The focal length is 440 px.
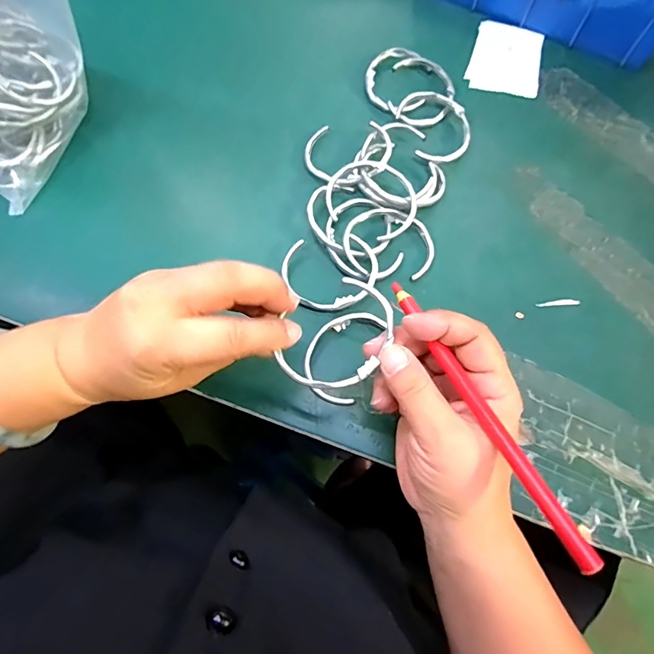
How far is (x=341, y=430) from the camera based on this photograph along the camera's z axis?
29.3cm

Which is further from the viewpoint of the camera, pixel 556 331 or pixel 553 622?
pixel 556 331

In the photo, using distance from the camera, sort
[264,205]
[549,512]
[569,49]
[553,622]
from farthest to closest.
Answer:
[569,49], [264,205], [553,622], [549,512]

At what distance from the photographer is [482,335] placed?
0.760 ft

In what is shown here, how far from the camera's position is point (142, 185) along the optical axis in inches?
13.99

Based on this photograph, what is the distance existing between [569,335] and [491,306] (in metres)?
0.06

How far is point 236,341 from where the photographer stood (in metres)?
0.21

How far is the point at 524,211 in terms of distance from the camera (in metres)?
0.34

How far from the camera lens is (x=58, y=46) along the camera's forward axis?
336 millimetres

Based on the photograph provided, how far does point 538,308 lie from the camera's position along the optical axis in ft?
1.04

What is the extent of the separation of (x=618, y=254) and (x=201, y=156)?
1.095 feet

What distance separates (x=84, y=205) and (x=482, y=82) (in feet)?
1.15

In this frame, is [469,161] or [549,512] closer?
[549,512]

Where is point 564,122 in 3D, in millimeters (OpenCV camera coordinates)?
(199, -171, 371)

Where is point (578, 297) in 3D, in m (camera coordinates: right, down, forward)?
(0.181, -0.021, 0.320)

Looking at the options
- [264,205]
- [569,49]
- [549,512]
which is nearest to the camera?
[549,512]

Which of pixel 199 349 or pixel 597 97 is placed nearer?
pixel 199 349

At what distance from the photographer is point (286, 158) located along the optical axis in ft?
1.18

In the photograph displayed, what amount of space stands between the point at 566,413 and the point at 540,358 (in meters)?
0.04

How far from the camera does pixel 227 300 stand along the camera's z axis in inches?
8.20

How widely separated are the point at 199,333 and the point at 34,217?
0.785ft

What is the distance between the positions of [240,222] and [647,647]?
1163mm

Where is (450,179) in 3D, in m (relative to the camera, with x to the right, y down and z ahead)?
(0.099, -0.118, 0.352)
